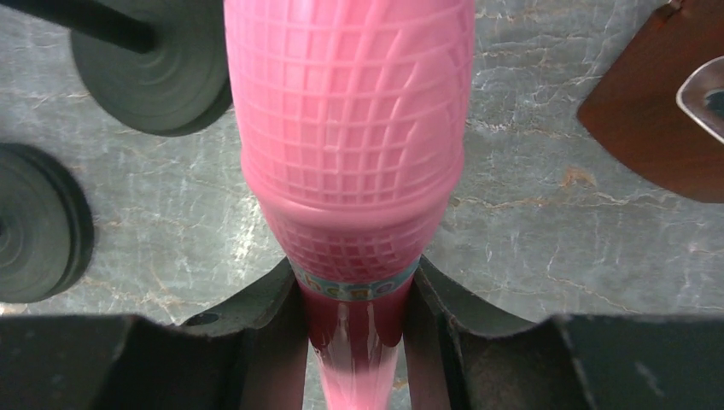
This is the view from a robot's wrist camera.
Operator: which is deeper the surface at (x=219, y=330) or the surface at (x=90, y=122)
Robot: surface at (x=90, y=122)
Operator: does the surface at (x=719, y=155) exceed 8 centimeters in distance from the camera
(Y/N)
Robot: Y
Operator: what depth is the surface at (x=519, y=304) at
Give it in centimetres. Leave out the unit.
Robot: 23.2
Operator: Could you check if the surface at (x=91, y=61) is closer to the camera than 10 centimeters? (Y/N)
Robot: N
Operator: Distance from camera to the surface at (x=220, y=196): does it exceed 14 centimeters? (Y/N)
Robot: Y
